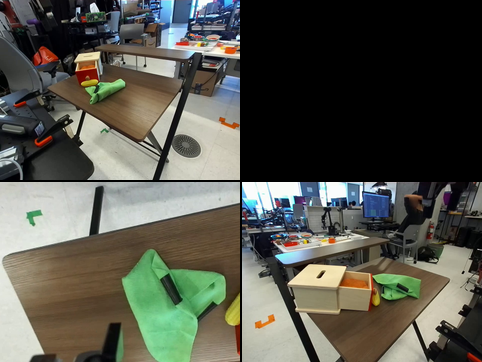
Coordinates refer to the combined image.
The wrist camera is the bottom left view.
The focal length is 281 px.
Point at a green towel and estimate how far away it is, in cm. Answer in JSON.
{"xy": [167, 323], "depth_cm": 47.7}
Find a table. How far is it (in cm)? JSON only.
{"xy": [72, 274], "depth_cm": 50.9}
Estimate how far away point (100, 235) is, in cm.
47.4
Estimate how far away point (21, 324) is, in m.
1.575
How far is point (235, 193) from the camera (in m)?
1.045
